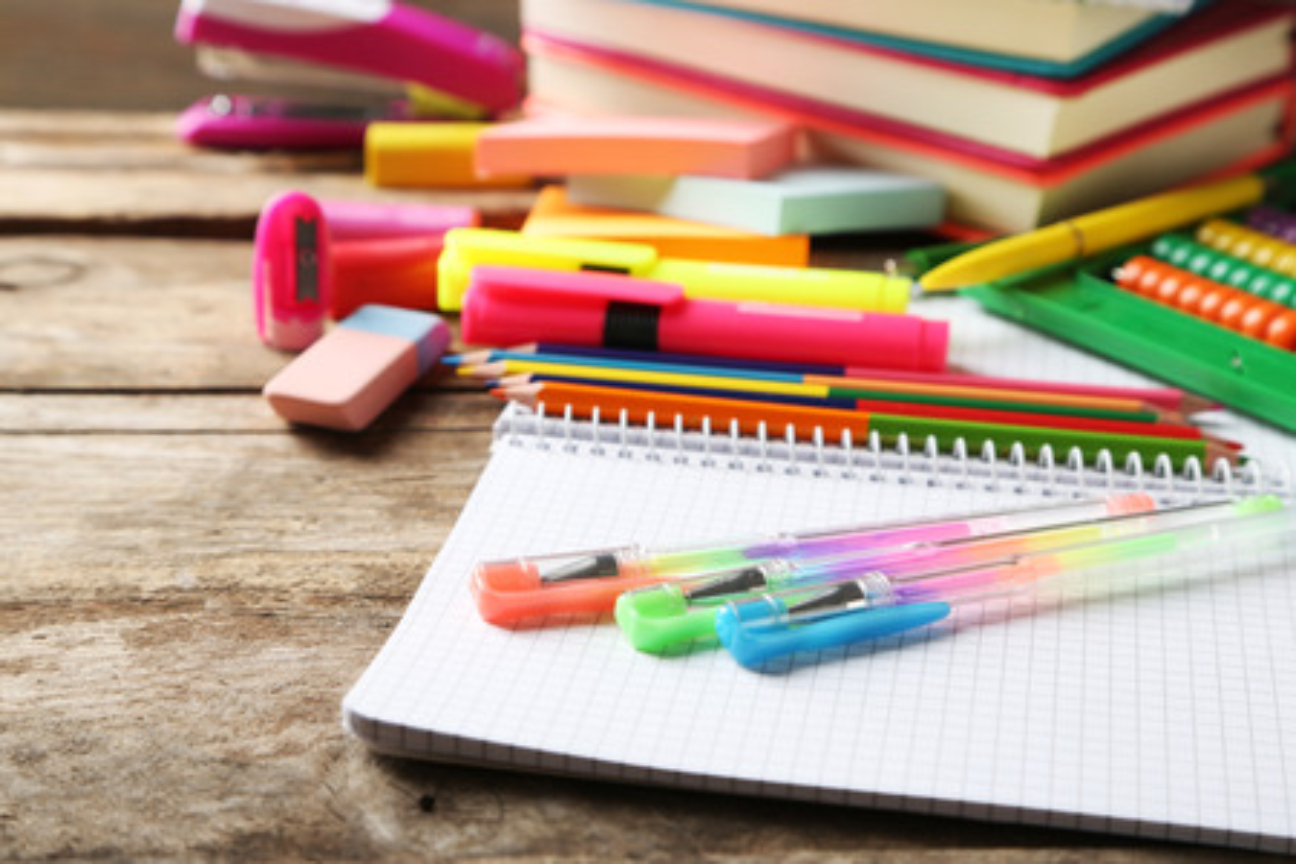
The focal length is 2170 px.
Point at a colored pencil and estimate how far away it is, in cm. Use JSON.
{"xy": [862, 372], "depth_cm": 50.6}
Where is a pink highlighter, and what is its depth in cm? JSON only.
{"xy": [686, 324], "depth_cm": 52.4}
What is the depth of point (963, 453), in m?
0.481
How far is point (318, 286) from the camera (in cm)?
53.8
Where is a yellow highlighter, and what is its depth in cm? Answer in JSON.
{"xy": [663, 269], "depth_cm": 55.0}
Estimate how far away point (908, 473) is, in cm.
47.9
